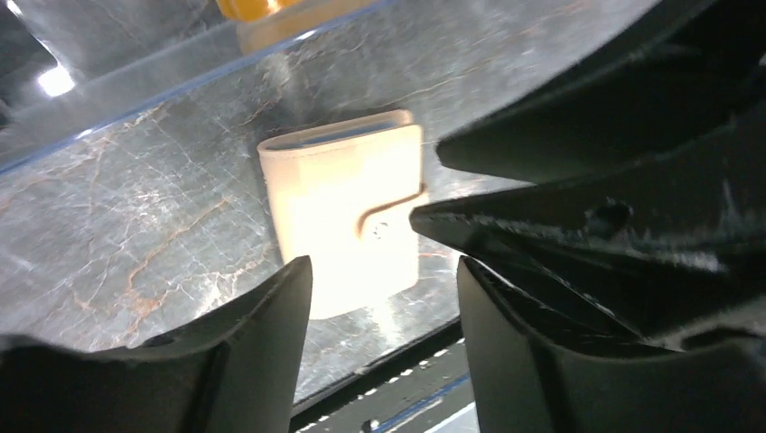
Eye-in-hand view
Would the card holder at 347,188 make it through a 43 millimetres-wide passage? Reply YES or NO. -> NO
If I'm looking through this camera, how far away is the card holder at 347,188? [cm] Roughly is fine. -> 19 centimetres
